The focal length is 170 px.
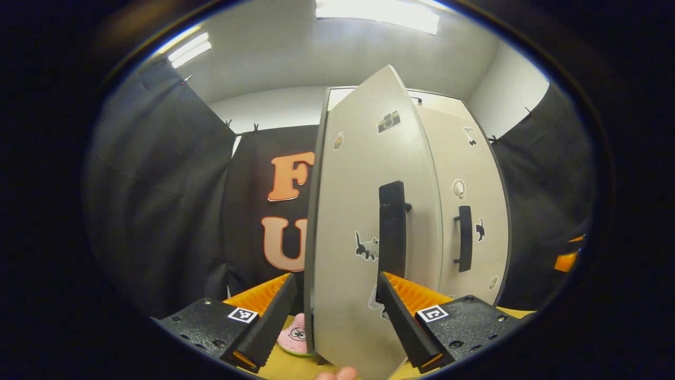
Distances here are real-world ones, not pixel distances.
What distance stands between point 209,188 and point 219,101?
1.64 meters

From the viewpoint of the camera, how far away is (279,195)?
858 mm

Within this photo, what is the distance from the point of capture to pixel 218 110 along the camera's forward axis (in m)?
1.34

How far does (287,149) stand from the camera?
37.77 inches

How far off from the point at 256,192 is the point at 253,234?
0.853 ft

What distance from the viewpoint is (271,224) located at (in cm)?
80.8

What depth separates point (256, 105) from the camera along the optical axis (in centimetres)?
130.9

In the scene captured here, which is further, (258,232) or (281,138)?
(281,138)

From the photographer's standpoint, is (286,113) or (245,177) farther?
(286,113)

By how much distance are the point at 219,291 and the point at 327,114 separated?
3.253 feet

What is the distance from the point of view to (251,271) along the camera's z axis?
0.72 meters

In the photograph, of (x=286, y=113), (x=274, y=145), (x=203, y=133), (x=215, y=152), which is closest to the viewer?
(x=203, y=133)

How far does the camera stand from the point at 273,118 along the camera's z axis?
118.3 cm

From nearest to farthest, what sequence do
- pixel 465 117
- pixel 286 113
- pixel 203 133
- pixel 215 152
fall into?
pixel 465 117
pixel 203 133
pixel 215 152
pixel 286 113

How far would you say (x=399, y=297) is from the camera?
92mm

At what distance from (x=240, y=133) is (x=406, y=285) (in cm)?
137.5

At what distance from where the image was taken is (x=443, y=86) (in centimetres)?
126.8

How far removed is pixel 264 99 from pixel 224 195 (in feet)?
3.95

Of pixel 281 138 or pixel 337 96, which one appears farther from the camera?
pixel 281 138

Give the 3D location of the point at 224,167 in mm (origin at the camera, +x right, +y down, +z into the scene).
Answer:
(-674, -169, 853)

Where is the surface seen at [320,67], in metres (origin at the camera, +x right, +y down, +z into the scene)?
(-0.159, -1.424, 1.246)

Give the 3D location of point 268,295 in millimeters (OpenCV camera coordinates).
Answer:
(-50, 86, 95)

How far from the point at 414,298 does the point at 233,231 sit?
91.6cm
